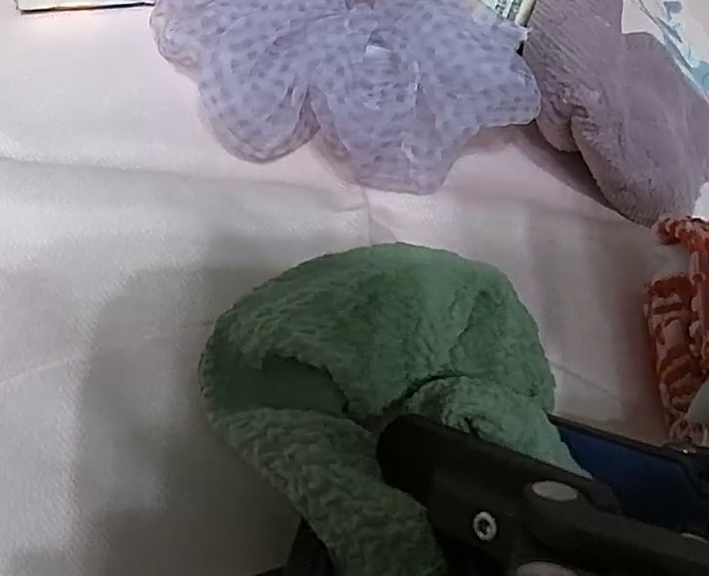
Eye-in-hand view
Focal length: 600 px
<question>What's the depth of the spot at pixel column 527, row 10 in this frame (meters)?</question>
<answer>0.185m, roughly.</answer>
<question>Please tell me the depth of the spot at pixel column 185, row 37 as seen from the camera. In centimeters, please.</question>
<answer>Estimated at 15.6cm.</answer>
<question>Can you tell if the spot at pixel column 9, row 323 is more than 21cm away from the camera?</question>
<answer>no</answer>
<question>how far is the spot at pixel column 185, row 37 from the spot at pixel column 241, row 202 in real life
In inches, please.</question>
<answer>2.2in</answer>
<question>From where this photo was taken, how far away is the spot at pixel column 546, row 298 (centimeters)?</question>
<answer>Looks like 16.2cm.</answer>
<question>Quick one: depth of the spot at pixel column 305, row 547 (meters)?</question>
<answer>About 0.095m.</answer>
